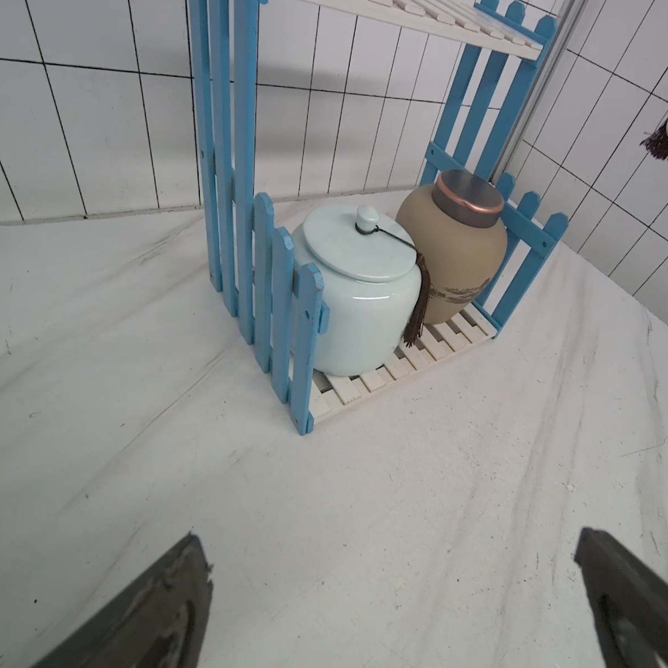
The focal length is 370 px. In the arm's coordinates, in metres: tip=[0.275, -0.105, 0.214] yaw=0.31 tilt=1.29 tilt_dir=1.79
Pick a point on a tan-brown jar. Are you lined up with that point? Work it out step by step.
Tan-brown jar: pixel (457, 254)
Going straight down, the gripper lands at: (292, 667)
Offset right in the picture: about 0.094 m
Offset up in the picture: about 0.275 m
Picture right, in the arm's axes = (cos(yaw), sin(yaw)) = (cos(0.31), sin(0.31)) = (0.952, 0.305)
Picture up, in the arm's axes = (-sin(yaw), cos(yaw)) = (-0.305, 0.952)
Move = offset right * picture right + offset up * picture up = 0.094 * (0.952, 0.305) + 0.275 * (-0.305, 0.952) = (0.006, 0.290) m
Goal = tip + move = (0.275, -0.105) + (0.006, 0.290) = (0.281, 0.185) m
Distance to move = sqrt(0.006^2 + 0.290^2) = 0.290 m
Lined up (within 0.02 m)? 0.290 >= 0.02, so no
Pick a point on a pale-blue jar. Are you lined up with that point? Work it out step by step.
Pale-blue jar: pixel (358, 300)
Going straight down, the gripper lands at: (292, 667)
Offset right in the picture: about 0.004 m
Offset up in the picture: about 0.190 m
Picture right, in the arm's axes = (cos(yaw), sin(yaw)) = (cos(0.31), sin(0.31)) = (0.952, 0.305)
Picture up, in the arm's axes = (-sin(yaw), cos(yaw)) = (-0.305, 0.952)
Move = offset right * picture right + offset up * picture up = 0.004 * (0.952, 0.305) + 0.190 * (-0.305, 0.952) = (-0.054, 0.182) m
Goal = tip + move = (0.275, -0.105) + (-0.054, 0.182) = (0.221, 0.077) m
Distance to move = sqrt((-0.054)^2 + 0.182^2) = 0.190 m
Lined up (within 0.02 m)? 0.190 >= 0.02, so no
